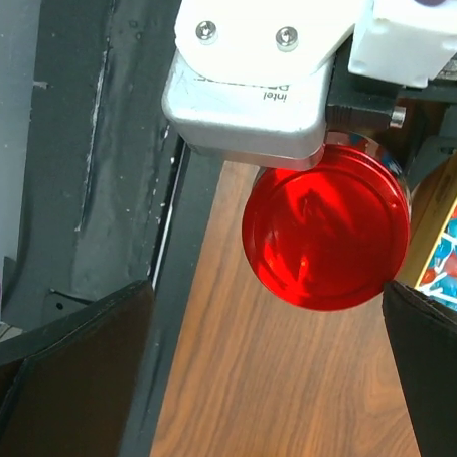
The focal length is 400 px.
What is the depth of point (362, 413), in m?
0.321
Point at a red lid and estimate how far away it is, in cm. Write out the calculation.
Pixel: (326, 226)
Endpoints: (250, 262), (405, 199)
Apparent size = √((405 − 250)² + (262 − 199)²) = 167 px
Physical size ≈ 6.1 cm
Depth = focal length × physical size / apparent size = 400 × 6.1 / 167 = 14.6 cm
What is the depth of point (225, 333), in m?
0.321
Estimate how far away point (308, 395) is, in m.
0.325
